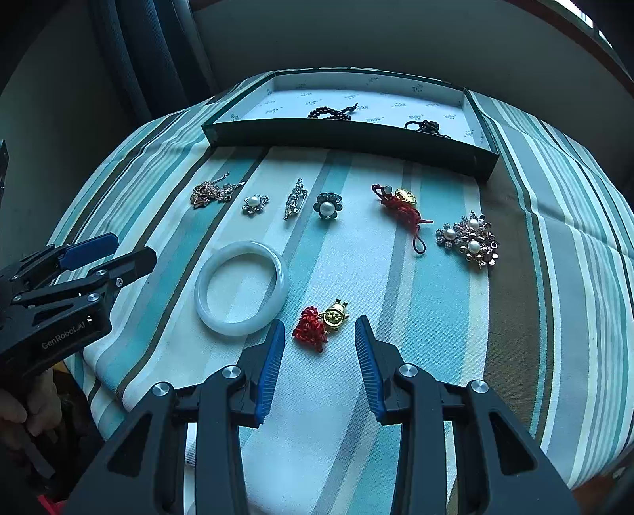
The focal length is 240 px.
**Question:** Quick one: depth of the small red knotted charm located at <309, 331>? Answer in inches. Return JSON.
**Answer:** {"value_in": 5.3}

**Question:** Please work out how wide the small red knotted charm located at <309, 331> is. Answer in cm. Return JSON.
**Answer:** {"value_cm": 1.7}

